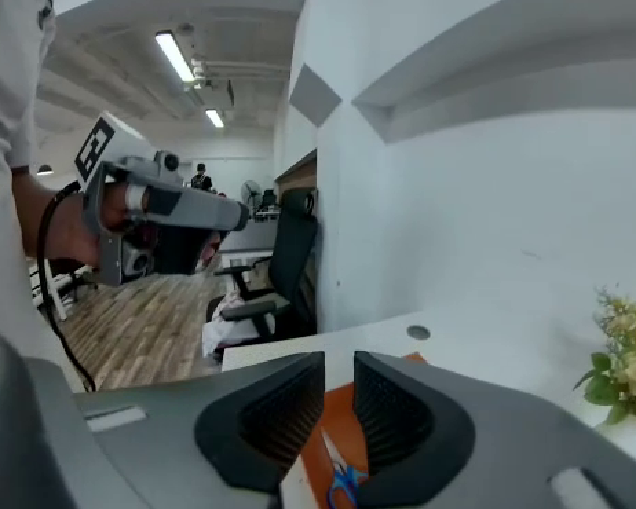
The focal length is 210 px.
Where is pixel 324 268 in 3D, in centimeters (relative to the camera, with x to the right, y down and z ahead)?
(3.1, 7.5, 107.2)

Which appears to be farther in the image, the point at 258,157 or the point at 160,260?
the point at 258,157

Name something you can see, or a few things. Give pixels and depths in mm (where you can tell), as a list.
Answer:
- box [342,417]: 328 mm
- scissors [346,487]

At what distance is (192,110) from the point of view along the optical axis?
15.314ft

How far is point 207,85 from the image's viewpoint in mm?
2582

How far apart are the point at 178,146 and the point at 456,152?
23.806 feet

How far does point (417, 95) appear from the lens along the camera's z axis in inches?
21.42

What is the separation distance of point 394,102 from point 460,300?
73.2 centimetres

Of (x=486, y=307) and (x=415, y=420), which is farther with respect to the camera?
(x=486, y=307)

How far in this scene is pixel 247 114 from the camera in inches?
179.59

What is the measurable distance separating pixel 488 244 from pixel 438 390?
1.608ft

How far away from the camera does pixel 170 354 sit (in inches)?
54.91

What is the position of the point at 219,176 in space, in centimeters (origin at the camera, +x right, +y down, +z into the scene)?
(-296.4, -228.6, 578.2)

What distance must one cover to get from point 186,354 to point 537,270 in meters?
2.002

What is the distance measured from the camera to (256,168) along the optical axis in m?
5.869

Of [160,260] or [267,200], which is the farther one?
[267,200]

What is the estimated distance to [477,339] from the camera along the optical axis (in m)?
0.424

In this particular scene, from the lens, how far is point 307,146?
1630mm
